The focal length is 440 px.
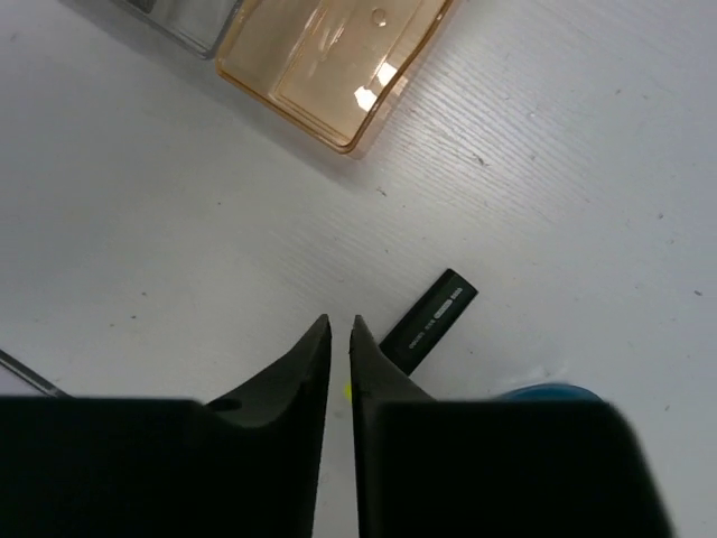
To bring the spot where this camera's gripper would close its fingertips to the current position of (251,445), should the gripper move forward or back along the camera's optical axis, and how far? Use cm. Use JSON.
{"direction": "back", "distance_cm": 9.8}

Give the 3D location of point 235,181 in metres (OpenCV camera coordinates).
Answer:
(-0.079, -0.061, 0.283)

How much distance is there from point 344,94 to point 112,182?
0.545 feet

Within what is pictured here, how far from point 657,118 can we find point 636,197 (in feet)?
0.149

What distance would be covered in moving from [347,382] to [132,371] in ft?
0.512

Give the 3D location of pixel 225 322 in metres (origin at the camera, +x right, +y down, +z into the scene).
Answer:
(-0.091, 0.032, 0.298)

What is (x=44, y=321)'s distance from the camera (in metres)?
0.315

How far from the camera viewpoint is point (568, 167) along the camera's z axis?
0.257 m

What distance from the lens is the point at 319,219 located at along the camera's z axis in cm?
28.0

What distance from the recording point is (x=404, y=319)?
273 millimetres

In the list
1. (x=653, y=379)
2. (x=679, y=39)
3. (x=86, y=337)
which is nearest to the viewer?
(x=679, y=39)

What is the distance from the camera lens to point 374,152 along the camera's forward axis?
0.270m

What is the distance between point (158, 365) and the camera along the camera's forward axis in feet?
1.015

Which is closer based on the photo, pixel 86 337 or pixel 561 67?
pixel 561 67

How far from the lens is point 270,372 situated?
97 millimetres

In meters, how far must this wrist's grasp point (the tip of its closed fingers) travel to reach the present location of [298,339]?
0.151

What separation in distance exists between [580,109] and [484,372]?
0.552 ft

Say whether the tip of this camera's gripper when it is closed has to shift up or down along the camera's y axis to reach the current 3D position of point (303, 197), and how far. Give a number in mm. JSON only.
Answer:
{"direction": "up", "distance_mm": 66}

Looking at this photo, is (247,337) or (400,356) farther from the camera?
(247,337)

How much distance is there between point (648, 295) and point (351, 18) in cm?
24.4

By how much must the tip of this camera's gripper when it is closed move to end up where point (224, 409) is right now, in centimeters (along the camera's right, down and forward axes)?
(-1.6, 0.6, -7.6)

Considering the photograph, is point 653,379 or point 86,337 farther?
point 86,337

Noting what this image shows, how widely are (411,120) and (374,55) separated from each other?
1.74 inches

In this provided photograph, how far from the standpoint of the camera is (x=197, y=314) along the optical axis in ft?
0.984

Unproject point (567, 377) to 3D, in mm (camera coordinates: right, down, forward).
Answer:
(132, 64, 275)

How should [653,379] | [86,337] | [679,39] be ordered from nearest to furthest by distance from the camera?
[679,39]
[653,379]
[86,337]

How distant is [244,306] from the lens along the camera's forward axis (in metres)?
0.295
